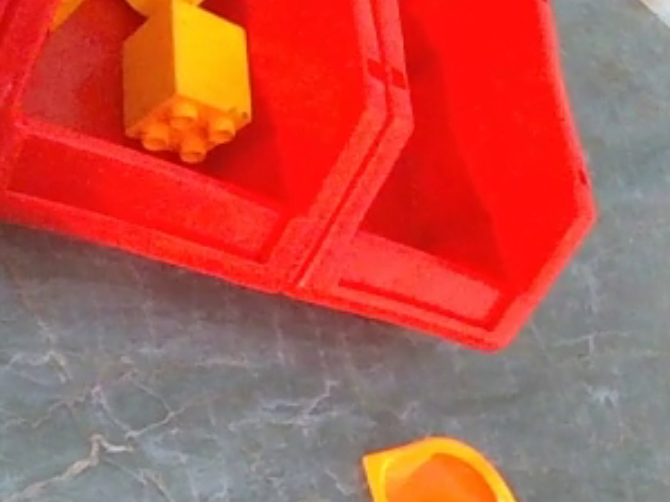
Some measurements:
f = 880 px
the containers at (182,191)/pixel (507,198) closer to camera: containers at (182,191)
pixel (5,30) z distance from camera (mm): 201
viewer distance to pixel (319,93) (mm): 291
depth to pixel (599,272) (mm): 531
